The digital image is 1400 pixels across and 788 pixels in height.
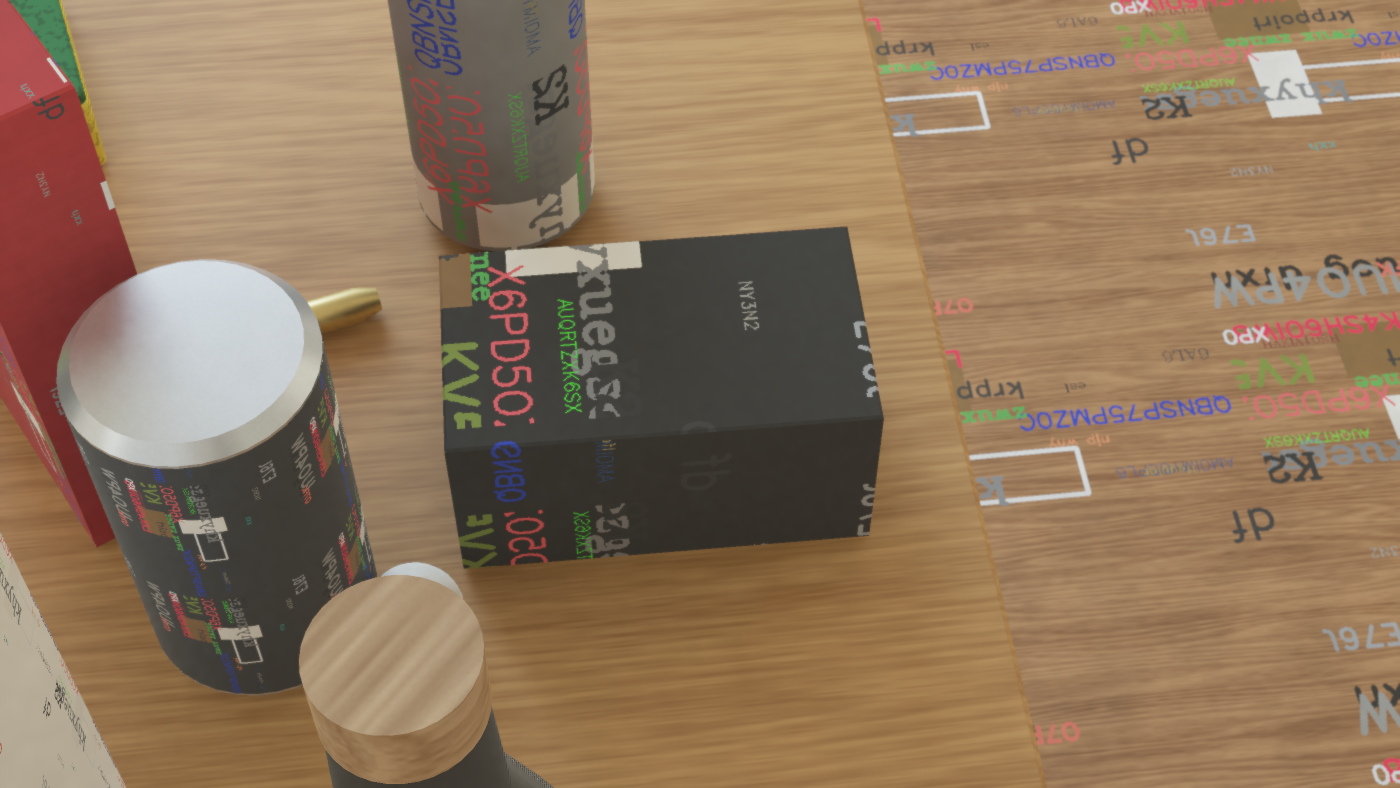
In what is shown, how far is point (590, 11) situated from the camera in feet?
2.50

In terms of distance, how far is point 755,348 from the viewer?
23.09 inches

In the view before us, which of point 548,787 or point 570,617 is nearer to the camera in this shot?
point 548,787

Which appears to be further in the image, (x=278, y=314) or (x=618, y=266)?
(x=618, y=266)

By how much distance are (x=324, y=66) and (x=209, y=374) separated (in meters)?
0.27

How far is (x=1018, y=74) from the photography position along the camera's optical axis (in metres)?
1.81

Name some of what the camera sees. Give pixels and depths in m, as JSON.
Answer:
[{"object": "box", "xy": [657, 396], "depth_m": 0.576}]

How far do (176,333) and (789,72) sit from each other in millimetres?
301

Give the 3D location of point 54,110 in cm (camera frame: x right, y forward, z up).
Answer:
(-15.6, 49.5, 6.9)

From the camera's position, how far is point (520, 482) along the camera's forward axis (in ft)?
1.90

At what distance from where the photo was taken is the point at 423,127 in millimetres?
648

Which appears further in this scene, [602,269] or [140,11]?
[140,11]

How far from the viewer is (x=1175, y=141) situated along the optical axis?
1764 millimetres

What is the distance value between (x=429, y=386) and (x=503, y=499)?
0.271 ft

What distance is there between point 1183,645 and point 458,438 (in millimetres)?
1001

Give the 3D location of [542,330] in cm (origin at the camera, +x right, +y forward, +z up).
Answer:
(-4.6, 59.0, 1.8)

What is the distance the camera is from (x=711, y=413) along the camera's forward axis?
0.57m

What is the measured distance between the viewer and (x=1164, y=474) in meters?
1.55
